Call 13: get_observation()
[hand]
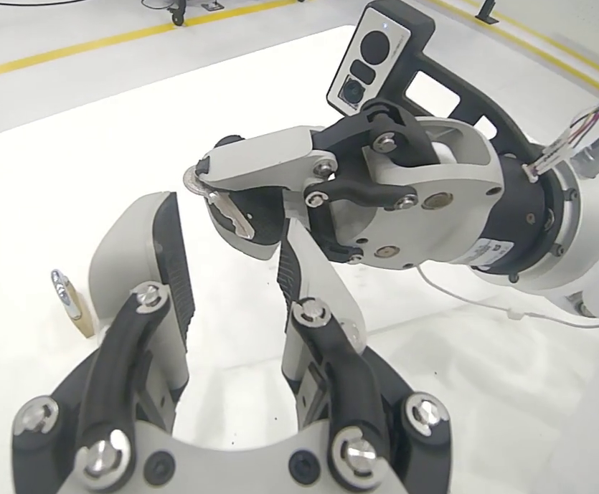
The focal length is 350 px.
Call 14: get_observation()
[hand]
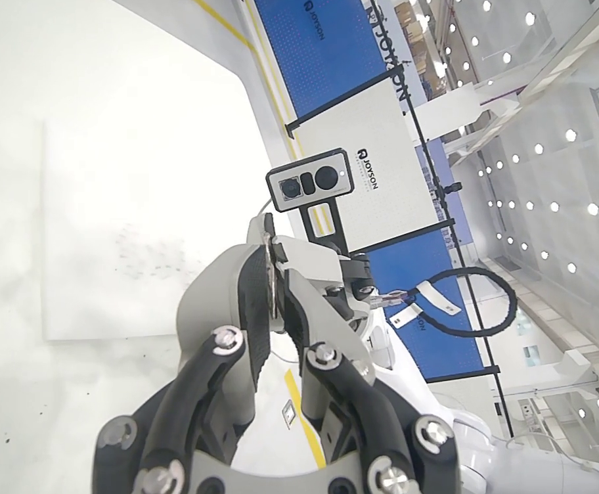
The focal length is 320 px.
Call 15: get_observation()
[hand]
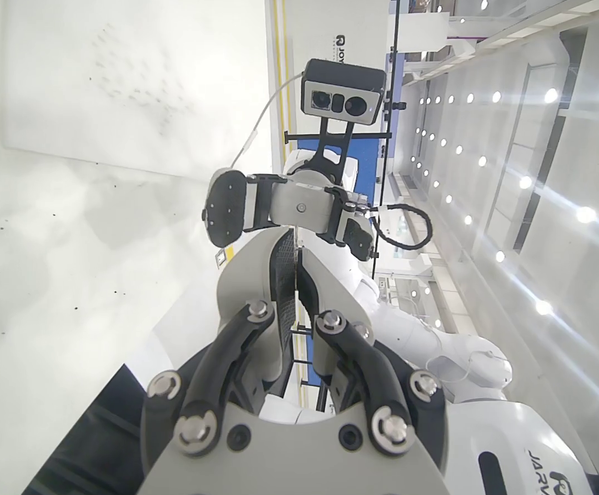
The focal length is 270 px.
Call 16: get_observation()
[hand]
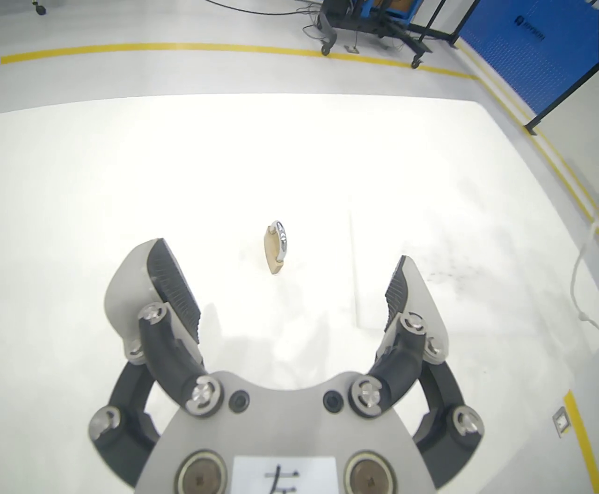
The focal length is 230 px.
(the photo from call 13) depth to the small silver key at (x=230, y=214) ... 0.142m
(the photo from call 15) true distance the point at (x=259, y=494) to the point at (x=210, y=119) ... 0.431m
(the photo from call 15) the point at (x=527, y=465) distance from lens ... 0.296m
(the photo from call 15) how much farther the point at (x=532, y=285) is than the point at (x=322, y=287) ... 3.867m
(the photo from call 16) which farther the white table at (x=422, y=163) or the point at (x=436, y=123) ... the point at (x=436, y=123)
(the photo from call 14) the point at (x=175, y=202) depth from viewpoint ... 0.397m
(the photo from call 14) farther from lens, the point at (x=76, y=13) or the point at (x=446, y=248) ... the point at (x=446, y=248)
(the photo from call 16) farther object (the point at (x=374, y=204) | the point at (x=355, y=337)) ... the point at (x=374, y=204)
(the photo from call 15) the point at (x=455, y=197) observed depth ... 5.606m
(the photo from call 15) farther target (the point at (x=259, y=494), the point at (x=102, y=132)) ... the point at (x=102, y=132)
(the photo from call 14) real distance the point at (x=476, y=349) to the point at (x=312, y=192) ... 3.307m
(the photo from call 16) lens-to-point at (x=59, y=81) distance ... 1.137m
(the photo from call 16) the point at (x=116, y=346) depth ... 0.192m
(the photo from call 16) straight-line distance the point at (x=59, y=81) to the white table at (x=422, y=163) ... 1.910m
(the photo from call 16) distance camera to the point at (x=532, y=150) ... 2.029m
